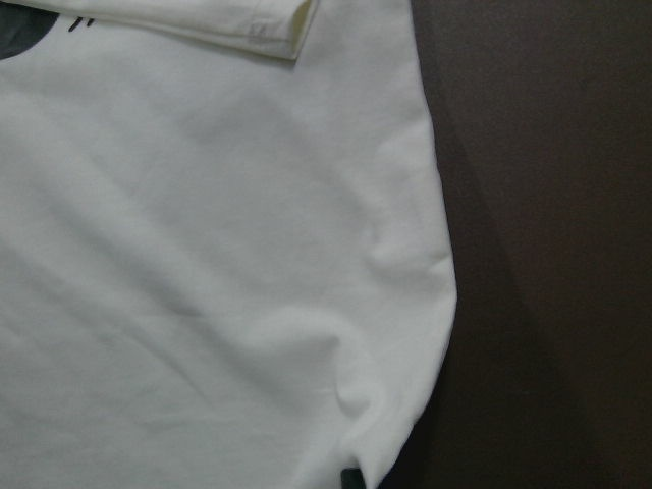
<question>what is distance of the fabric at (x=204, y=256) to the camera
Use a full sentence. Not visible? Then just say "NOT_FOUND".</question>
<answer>Along the camera's viewing axis, the fabric at (x=204, y=256) is 0.214 m out.</answer>
